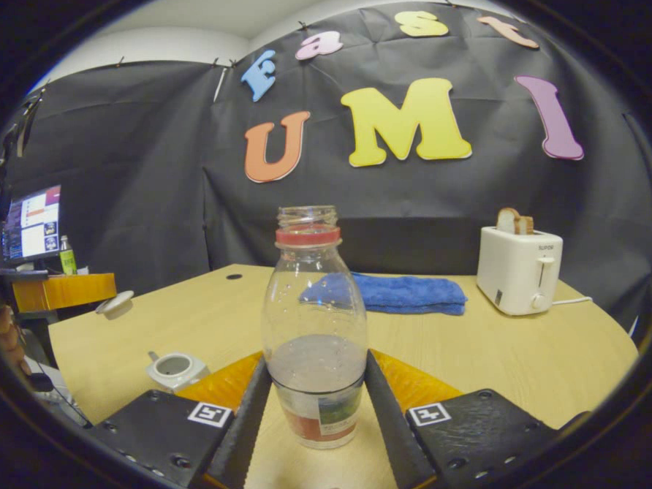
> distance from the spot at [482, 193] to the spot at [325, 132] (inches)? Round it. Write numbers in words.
Twenty-one inches
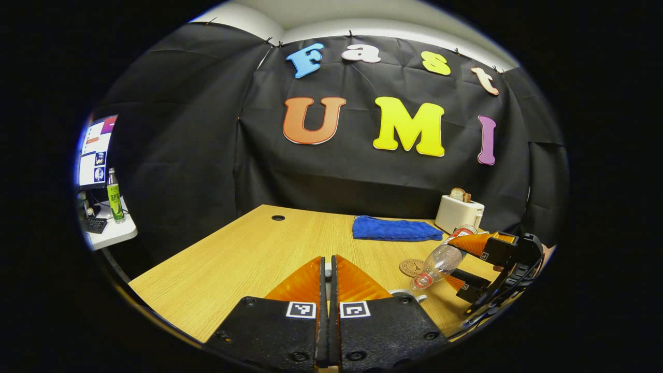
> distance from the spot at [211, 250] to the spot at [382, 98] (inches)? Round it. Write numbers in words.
Thirty-six inches
